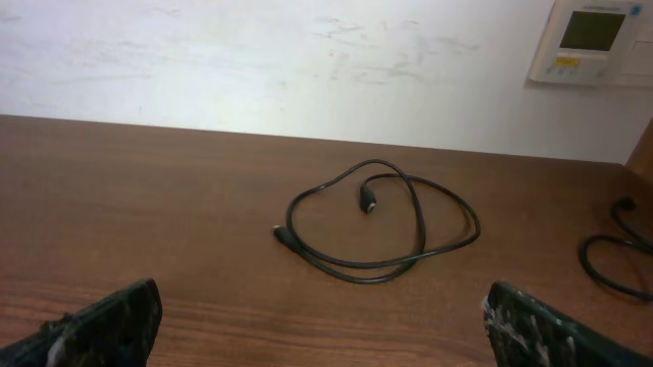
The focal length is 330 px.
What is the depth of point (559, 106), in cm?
58.1
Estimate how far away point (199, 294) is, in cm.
30.1
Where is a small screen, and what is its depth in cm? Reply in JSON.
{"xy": [592, 42], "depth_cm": 52.5}
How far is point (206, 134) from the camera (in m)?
0.615
